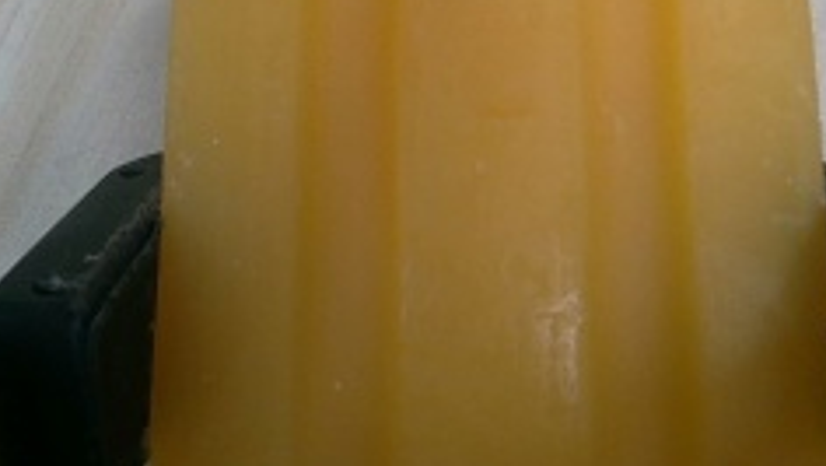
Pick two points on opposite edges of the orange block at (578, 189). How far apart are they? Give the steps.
Actual size ≈ 6.3 cm
Endpoints: (166, 189), (824, 189)
Apparent size = 824 − 166 = 658 px
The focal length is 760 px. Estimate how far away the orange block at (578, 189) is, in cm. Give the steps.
Distance from the camera = focal length × actual size ÷ apparent size = 760 × 6.3 ÷ 658 = 7.3 cm
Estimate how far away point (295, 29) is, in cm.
7.5
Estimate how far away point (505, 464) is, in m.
0.068
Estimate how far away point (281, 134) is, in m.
0.073
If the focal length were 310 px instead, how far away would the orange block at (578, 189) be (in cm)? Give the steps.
Distance from the camera = focal length × actual size ÷ apparent size = 310 × 6.3 ÷ 658 = 3.0 cm
